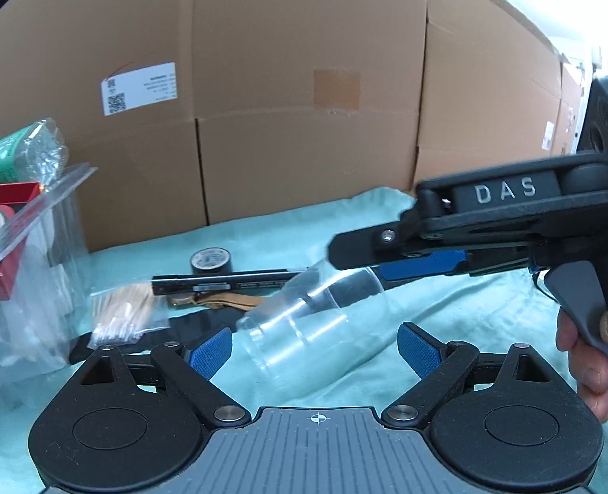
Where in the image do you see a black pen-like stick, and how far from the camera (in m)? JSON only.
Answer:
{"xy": [221, 283], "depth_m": 0.247}

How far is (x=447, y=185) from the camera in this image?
8.5 cm

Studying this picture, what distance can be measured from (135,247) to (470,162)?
59.6 centimetres

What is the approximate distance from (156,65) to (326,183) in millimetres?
266

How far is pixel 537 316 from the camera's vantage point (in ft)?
0.718

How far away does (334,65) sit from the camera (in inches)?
12.24

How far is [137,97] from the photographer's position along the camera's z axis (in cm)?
23.1

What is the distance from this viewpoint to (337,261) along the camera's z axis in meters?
0.142

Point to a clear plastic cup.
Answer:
(308, 320)

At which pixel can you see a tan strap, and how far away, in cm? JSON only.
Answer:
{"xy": [229, 301], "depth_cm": 24.5}

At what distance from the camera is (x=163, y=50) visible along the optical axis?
0.218 meters

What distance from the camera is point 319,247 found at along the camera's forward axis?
1.101 ft

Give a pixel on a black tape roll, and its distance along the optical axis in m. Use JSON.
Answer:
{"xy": [211, 260], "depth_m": 0.278}

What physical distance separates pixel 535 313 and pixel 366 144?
0.307 metres

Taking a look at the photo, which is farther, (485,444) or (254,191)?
(254,191)

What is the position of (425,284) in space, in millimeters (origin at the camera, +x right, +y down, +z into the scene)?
(119, 36, 271)

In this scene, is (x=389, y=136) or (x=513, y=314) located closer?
(x=513, y=314)

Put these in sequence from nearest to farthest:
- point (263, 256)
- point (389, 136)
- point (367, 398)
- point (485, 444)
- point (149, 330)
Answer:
point (485, 444) → point (367, 398) → point (149, 330) → point (263, 256) → point (389, 136)

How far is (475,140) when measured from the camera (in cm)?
48.6

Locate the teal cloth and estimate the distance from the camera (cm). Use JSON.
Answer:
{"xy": [442, 304], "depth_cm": 24.6}

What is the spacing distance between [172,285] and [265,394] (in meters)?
0.122

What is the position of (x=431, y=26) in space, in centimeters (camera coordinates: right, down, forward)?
(19.0, -34.5, 32.9)
